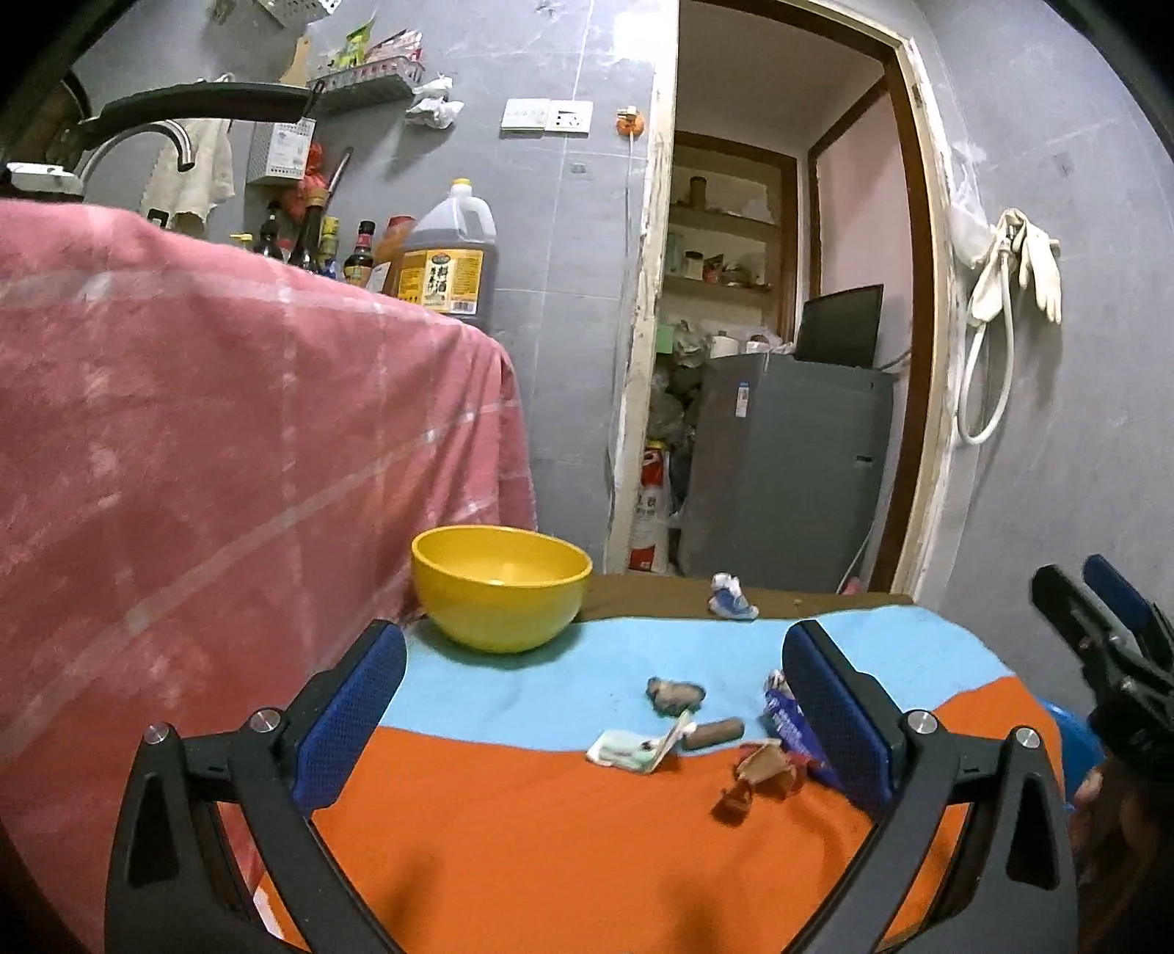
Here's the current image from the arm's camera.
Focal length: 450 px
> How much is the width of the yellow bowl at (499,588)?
11.7 centimetres
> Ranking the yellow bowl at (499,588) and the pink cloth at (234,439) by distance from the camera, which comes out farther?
the yellow bowl
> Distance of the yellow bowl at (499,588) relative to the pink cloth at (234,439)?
17.6 centimetres
